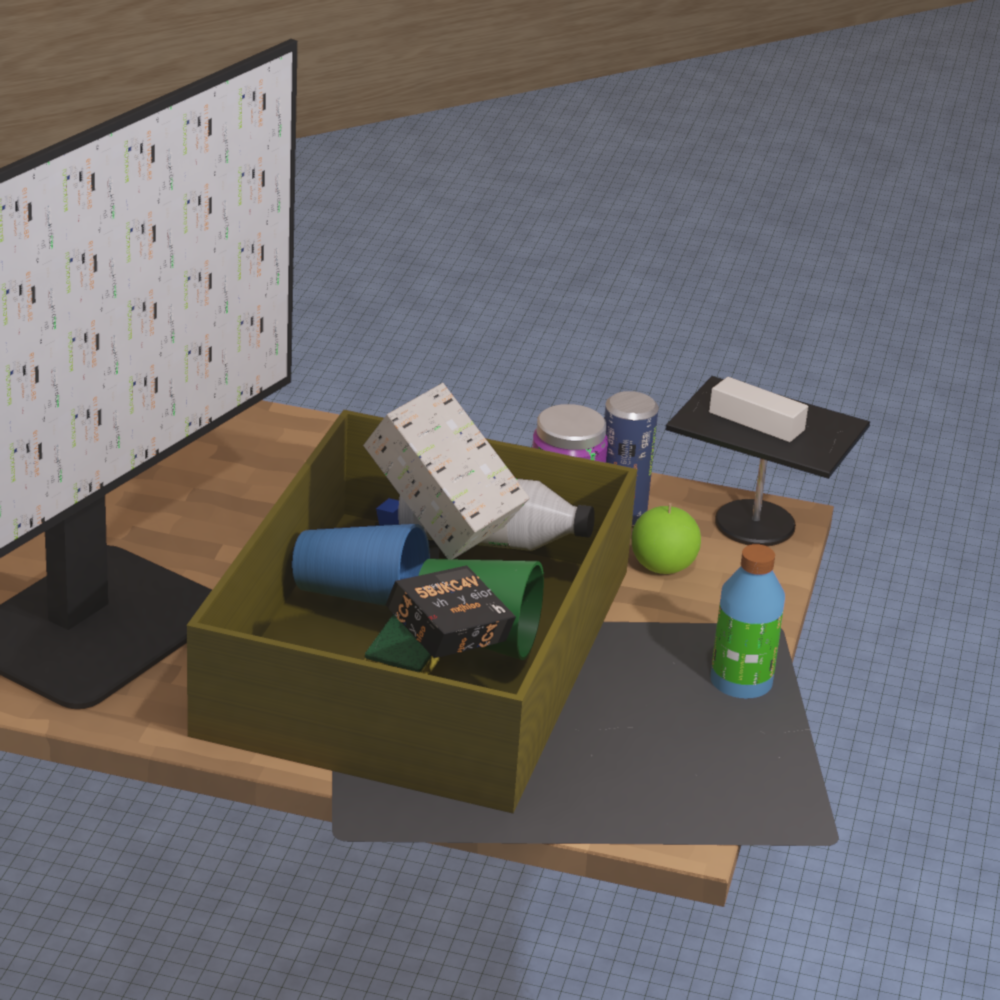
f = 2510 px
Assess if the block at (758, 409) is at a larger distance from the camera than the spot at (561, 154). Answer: No.
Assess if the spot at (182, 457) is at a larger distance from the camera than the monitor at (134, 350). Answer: Yes.
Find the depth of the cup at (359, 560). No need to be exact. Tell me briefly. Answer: Maybe 2.3 m.
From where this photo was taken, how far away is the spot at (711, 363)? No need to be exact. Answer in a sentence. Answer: Its depth is about 4.3 m.
